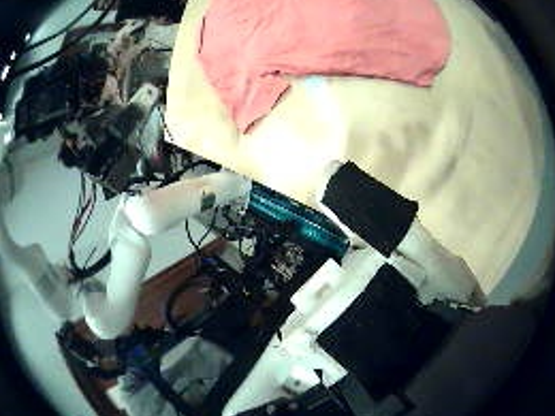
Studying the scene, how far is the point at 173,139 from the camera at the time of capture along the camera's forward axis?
1.808 feet

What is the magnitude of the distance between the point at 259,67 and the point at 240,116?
123 millimetres

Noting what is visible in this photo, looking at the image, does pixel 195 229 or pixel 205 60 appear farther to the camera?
pixel 195 229

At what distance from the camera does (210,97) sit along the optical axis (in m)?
0.39

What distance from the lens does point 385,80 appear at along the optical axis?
0.630 ft

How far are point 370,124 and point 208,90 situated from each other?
17.39 inches

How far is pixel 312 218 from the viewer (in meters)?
0.42

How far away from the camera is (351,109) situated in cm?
24.5

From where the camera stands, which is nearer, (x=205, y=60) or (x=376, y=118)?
(x=376, y=118)

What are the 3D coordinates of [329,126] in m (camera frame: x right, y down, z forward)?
(0.100, -0.151, 0.276)

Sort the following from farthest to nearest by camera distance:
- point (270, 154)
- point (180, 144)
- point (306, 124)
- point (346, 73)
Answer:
point (180, 144)
point (270, 154)
point (306, 124)
point (346, 73)

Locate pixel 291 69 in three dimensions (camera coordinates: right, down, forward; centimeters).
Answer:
(3.1, -26.1, 24.2)

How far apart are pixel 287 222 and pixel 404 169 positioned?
1.059 feet

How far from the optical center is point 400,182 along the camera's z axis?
0.808 ft

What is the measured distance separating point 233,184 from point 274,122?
20.9cm

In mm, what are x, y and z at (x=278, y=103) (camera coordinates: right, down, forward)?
(5, -223, 305)

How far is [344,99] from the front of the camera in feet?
0.79

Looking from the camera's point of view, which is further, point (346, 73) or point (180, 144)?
point (180, 144)

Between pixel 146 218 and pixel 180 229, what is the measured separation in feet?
6.02

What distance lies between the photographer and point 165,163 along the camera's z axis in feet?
4.02

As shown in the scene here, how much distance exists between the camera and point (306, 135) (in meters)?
0.30

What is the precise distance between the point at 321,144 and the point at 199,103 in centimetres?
40.7

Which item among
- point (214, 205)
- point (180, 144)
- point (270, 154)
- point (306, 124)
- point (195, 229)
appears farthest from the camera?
point (195, 229)
